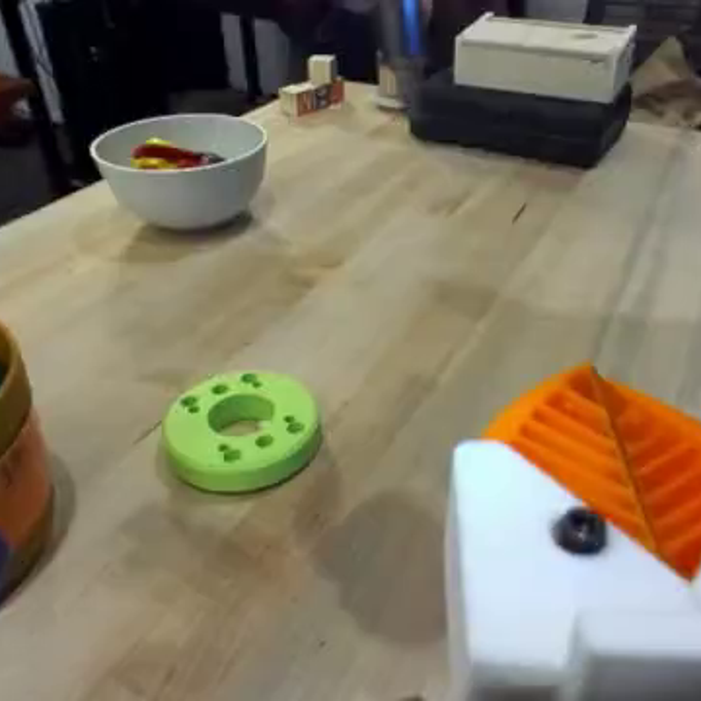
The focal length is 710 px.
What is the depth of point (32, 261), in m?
0.595
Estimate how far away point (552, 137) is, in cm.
77.7
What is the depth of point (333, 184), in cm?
74.3
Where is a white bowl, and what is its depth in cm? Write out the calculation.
Pixel: (195, 197)
Endpoints: (102, 172), (263, 172)
Apparent span = 263 - 102 = 161 px
Physical span ≈ 13.1 cm
Depth = focal length · physical span / apparent span = 710 · 13.1 / 161 = 57.8 cm
